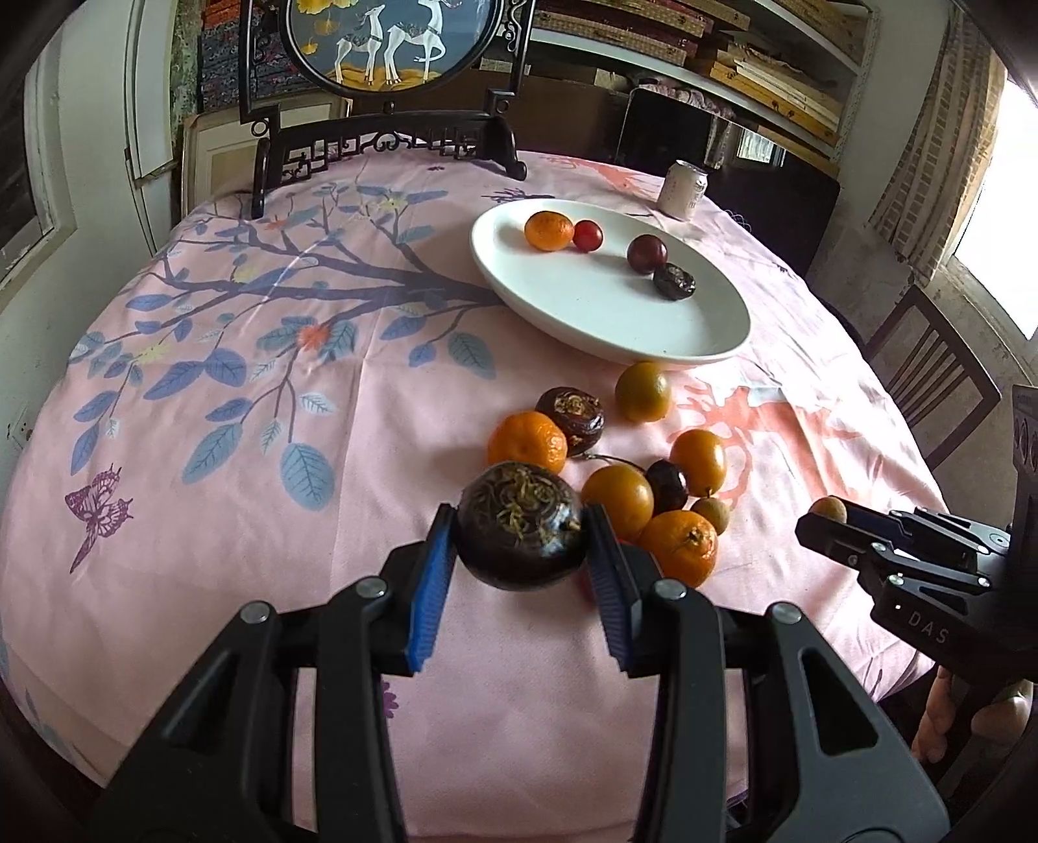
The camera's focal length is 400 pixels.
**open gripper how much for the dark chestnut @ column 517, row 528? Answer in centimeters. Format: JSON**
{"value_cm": 3.6}

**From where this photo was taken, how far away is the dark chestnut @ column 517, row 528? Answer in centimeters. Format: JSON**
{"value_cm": 10.6}

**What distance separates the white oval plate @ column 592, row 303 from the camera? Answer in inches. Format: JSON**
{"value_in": 12.4}

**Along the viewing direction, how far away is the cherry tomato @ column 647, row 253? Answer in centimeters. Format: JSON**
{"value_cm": 34.9}

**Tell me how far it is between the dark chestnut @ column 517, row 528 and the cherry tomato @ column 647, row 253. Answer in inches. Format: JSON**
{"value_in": 13.0}

